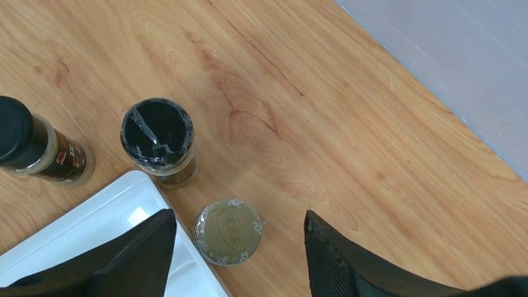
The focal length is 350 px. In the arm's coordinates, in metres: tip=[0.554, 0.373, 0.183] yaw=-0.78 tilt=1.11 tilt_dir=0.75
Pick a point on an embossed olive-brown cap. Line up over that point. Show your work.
Embossed olive-brown cap: at (228, 226)
Spot straight below the gripper: (236, 216)
Error right in the image ≈ -0.003 m
Error up in the image ≈ -0.004 m
Image right, in the arm's axes = (cos(yaw), sin(yaw)) = (cos(-0.78), sin(-0.78)) = (0.711, -0.703)
Image up, in the arm's axes = (-sin(yaw), cos(yaw)) = (0.703, 0.711)
Move = error right × image right + error up × image up = -0.003 × (0.711, -0.703) + (-0.004) × (0.703, 0.711) = (-0.005, -0.001) m
New position = tip + move = (0.554, 0.373) + (-0.005, -0.001) = (0.549, 0.372) m
Length of the move = √((-0.005)² + (-0.001)²) = 0.005 m
Lined up before the move (within 0.02 m)? 0.005 < 0.02, so yes
